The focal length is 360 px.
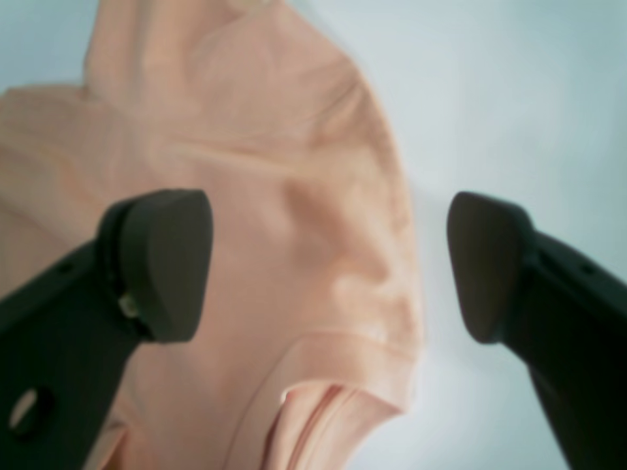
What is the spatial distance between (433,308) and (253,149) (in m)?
0.134

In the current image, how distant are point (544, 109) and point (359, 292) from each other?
11.8cm

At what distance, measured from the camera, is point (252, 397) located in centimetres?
18.5

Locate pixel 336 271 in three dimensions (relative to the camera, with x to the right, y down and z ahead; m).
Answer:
(0.012, 0.019, 0.182)

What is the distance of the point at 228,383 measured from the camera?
0.194 m

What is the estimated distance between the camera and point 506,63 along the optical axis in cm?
16.4

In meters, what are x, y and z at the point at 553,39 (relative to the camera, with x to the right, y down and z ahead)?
(0.109, -0.089, 0.158)

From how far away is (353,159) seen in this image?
188 millimetres

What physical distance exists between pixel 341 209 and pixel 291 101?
7.4cm

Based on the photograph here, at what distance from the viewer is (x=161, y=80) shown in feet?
0.813

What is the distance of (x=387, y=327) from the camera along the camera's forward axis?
0.167 metres

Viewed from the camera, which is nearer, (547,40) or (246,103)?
(547,40)

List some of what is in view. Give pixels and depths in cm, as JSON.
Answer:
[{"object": "cloth", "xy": [274, 215], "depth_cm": 20.0}]

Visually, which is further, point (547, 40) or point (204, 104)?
point (204, 104)

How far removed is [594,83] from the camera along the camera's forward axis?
0.486 feet

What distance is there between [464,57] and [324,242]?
11.5 cm

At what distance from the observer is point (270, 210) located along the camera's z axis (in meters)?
0.202
